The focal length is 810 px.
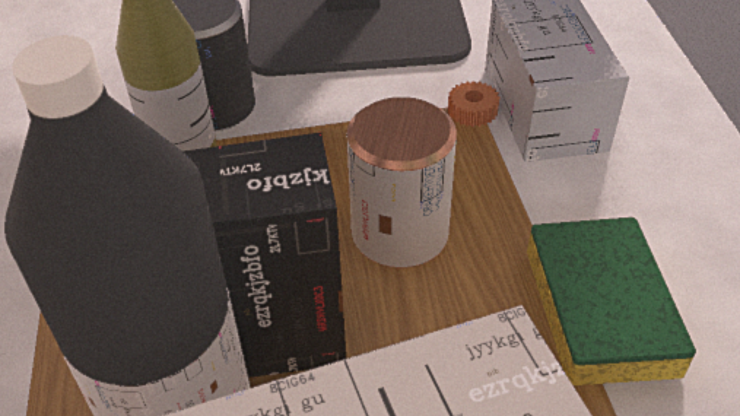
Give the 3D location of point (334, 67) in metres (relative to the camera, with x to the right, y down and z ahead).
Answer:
(-0.034, -0.135, 0.771)

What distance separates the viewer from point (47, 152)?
11.60 inches

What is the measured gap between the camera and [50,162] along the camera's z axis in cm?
29.6

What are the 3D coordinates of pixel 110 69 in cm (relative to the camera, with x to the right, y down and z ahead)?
(-26.4, -14.1, 78.9)

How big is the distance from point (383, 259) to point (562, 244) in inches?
4.96

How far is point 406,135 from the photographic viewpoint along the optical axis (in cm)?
54.9

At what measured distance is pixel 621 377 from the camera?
1.776 ft

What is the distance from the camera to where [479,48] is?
79.6 cm

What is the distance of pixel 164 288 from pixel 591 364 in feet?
0.991

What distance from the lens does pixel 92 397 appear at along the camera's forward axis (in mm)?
390

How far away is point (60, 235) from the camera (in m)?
0.305

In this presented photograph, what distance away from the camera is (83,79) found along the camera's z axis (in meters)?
0.281

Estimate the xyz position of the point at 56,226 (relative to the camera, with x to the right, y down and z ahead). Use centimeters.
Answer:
(-12.3, 0.8, 30.4)

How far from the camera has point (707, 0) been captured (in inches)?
77.81
